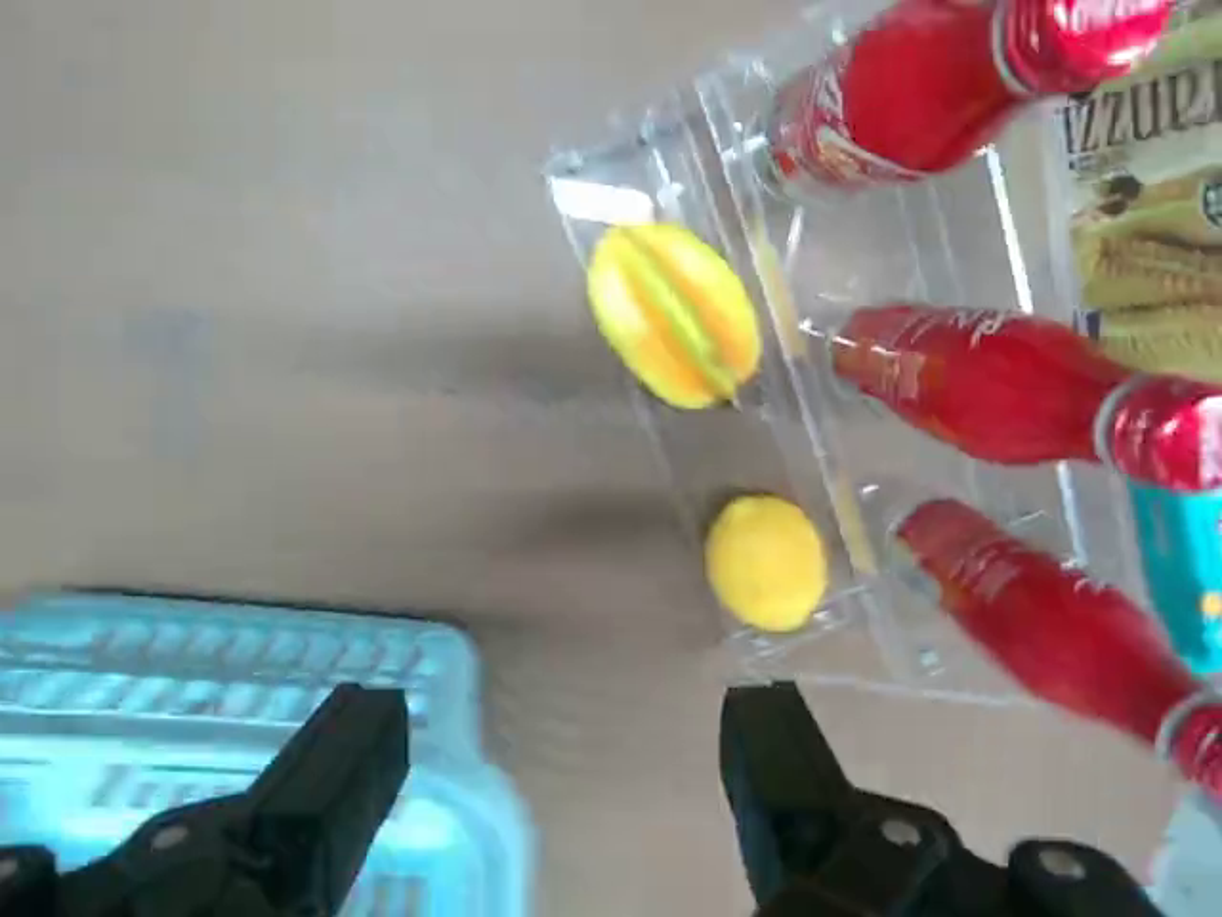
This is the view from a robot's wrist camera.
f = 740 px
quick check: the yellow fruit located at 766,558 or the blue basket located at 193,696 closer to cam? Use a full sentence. Of the yellow fruit located at 766,558 and the blue basket located at 193,696, the camera is closer to the blue basket.
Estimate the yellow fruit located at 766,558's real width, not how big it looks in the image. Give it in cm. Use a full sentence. A gripper closing on the yellow fruit located at 766,558 needs an opening of about 7.2 centimeters.
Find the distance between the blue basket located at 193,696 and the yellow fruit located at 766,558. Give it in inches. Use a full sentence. The Euclidean distance from the blue basket located at 193,696 to the yellow fruit located at 766,558 measures 11.0 inches.
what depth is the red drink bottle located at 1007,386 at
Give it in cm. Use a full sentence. The camera is separated from the red drink bottle located at 1007,386 by 23.0 centimeters.
